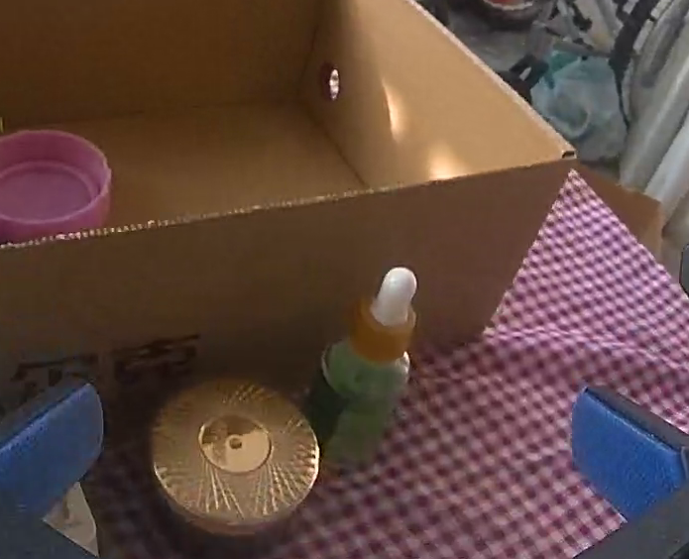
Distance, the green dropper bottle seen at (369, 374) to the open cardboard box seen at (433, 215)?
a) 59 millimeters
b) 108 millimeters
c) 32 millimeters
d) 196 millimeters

a) 59 millimeters

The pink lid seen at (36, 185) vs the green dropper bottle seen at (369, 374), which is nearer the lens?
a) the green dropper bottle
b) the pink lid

a) the green dropper bottle

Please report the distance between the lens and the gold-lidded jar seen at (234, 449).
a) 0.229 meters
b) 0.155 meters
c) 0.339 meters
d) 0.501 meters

a) 0.229 meters

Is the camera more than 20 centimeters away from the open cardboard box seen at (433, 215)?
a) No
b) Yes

b) Yes

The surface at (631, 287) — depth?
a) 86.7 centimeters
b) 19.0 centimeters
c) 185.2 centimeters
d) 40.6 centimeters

d) 40.6 centimeters

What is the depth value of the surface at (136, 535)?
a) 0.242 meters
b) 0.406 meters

a) 0.242 meters

